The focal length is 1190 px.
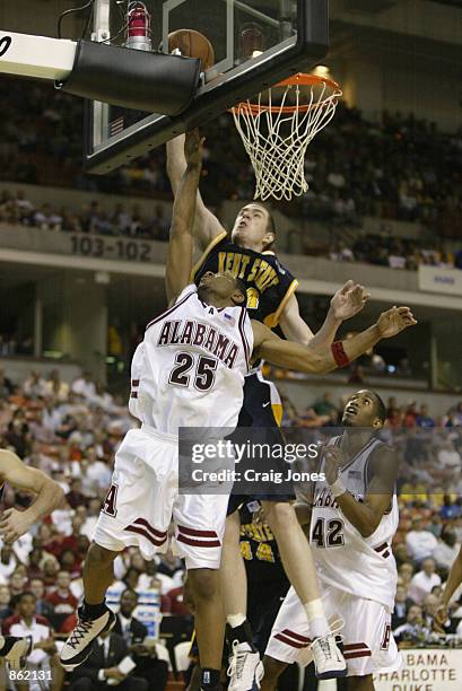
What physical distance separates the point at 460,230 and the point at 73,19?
17287mm

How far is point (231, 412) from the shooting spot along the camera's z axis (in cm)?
588

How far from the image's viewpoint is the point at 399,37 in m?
22.0

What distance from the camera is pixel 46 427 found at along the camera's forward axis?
16.5 m

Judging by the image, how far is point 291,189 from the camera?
719 centimetres

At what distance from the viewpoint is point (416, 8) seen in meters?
20.9

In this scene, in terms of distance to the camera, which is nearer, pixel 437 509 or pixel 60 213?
pixel 437 509

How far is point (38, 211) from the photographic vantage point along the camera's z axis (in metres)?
20.1

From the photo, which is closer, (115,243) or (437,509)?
(437,509)

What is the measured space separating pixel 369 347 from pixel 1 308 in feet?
57.0

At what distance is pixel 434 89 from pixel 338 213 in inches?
150

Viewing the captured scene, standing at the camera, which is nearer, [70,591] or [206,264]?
[206,264]

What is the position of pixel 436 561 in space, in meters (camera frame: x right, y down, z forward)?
(2.33, 2.45, 13.55)

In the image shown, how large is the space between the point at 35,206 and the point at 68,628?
35.4 ft

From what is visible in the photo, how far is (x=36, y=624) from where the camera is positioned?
10484 millimetres

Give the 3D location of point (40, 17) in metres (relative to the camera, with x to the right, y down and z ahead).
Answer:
(-2.46, -4.23, 15.40)

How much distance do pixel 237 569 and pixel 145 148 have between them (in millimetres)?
2233

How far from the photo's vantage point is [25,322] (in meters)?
21.8

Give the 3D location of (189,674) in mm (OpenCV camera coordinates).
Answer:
(-328, 2582, 9367)

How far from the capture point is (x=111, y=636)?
9.96 meters

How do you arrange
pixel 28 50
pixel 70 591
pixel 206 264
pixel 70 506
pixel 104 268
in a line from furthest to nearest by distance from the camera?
pixel 104 268 > pixel 70 506 > pixel 70 591 > pixel 206 264 > pixel 28 50

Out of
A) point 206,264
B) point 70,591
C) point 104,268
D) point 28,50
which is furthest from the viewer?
point 104,268

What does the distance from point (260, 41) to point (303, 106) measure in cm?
181
